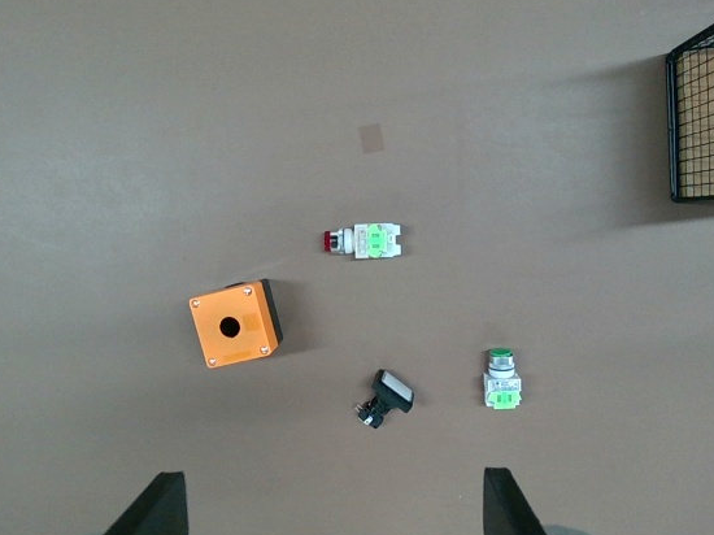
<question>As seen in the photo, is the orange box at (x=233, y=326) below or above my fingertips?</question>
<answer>The orange box at (x=233, y=326) appears above the fingertips in the photo.</answer>
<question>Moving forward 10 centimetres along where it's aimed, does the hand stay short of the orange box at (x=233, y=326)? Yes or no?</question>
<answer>Yes</answer>
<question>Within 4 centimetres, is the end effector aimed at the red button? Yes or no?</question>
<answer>No</answer>
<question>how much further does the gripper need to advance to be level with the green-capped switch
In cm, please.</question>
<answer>The green-capped switch: 38.5 centimetres.</answer>
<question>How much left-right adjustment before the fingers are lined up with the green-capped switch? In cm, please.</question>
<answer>Estimate: 15.6 centimetres right.</answer>
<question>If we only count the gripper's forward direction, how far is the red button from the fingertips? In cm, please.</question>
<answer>Looks like 38.3 centimetres.</answer>
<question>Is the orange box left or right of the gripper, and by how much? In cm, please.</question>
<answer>That's 13.5 centimetres left.</answer>
